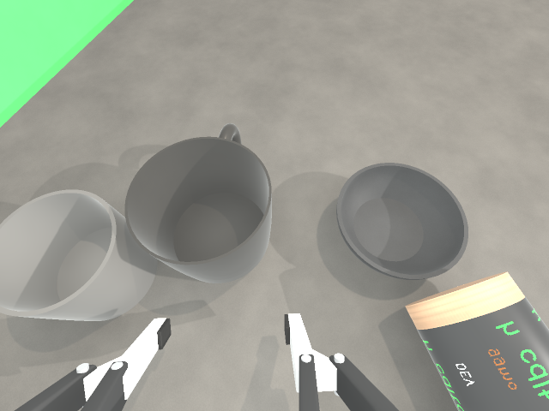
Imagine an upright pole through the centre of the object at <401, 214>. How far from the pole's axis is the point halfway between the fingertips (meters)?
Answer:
0.145 m
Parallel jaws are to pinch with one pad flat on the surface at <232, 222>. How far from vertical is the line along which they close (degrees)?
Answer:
0°
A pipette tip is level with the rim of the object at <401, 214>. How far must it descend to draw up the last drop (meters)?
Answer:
0.026 m
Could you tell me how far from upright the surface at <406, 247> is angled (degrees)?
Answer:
90°
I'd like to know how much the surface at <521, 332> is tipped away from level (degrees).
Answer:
1°
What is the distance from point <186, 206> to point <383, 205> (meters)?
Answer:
0.174 m
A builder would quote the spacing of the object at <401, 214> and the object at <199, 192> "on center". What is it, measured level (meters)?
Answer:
0.142 m
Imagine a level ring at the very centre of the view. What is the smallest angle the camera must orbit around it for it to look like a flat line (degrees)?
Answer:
63°
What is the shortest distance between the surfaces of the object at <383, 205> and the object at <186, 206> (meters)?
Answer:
0.050 m
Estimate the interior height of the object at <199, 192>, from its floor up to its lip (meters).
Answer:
0.071 m
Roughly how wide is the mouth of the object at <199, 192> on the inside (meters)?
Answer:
0.087 m
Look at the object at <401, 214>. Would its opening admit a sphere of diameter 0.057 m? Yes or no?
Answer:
yes
